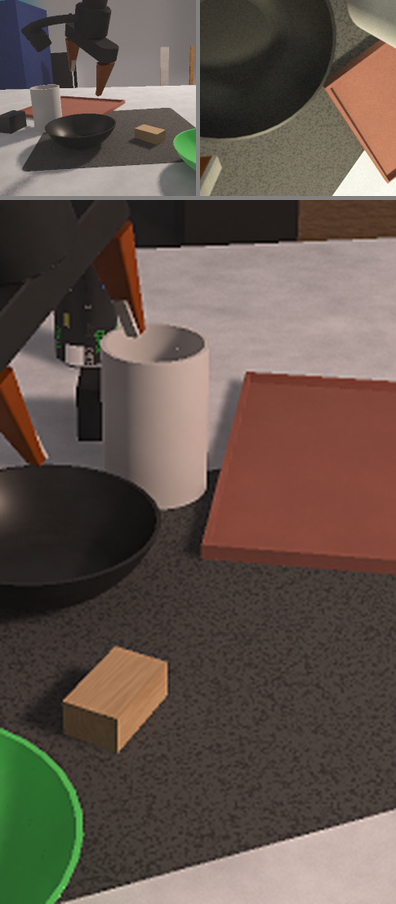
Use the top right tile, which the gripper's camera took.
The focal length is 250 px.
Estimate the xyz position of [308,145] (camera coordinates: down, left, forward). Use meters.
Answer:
(0.058, -0.013, 0.309)

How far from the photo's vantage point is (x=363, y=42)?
25.7cm

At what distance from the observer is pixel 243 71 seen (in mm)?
225

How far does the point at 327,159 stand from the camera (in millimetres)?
336

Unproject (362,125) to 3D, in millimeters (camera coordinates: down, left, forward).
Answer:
(36, -85, 321)

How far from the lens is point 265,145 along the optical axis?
11.18 inches

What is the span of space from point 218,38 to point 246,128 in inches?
2.98

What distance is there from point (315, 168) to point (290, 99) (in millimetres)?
150

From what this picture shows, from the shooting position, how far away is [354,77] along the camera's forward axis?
10.78 inches

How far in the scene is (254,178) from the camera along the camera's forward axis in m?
0.305

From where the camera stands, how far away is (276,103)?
227mm

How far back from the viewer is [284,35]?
21.7cm

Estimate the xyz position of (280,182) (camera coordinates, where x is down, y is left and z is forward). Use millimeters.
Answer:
(109, 22, 327)

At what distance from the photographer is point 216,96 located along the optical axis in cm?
21.9

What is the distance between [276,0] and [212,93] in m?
0.093
